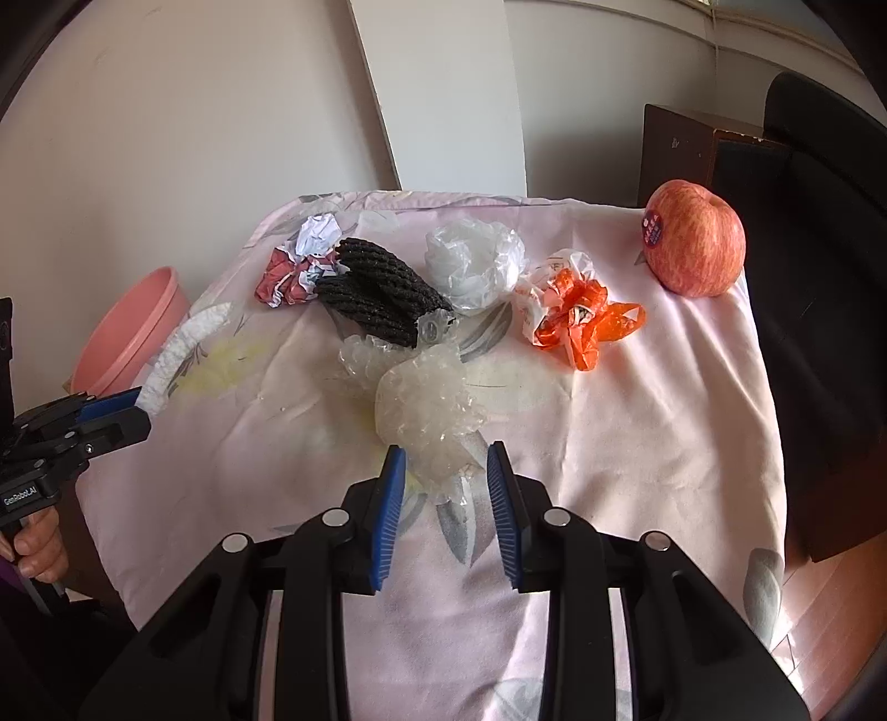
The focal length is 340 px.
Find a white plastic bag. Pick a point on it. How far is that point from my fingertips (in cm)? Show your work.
Where the fingertips would meet: at (446, 459), depth ≈ 12.9 cm
White plastic bag: at (472, 259), depth ≈ 18.1 cm
Ahead = object depth − fingertip depth = 18.1 − 12.9 = 5.2 cm
Right of the fingertips ≈ 1.5 cm
Down from the fingertips ≈ -9.5 cm
Distance = √(ahead² + right² + down²) = √(5.2² + 1.5² + (-9.5)²) = 10.9 cm
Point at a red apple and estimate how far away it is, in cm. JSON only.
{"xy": [694, 236], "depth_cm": 15.4}
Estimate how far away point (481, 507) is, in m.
0.141
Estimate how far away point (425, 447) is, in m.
0.134
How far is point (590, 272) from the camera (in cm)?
16.6
